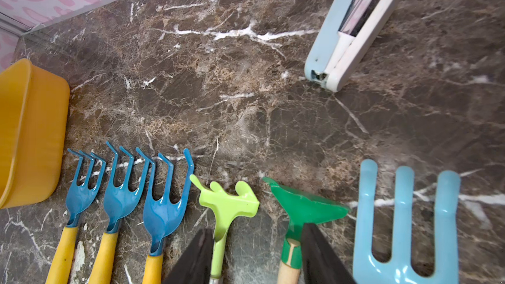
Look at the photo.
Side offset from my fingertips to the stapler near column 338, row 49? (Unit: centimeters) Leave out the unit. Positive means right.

7.3

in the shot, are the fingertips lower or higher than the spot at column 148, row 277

higher

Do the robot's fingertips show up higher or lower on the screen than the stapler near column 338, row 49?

lower

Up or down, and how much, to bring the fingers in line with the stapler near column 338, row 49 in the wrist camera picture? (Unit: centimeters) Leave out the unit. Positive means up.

6.6

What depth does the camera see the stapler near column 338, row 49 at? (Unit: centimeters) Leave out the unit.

17.9

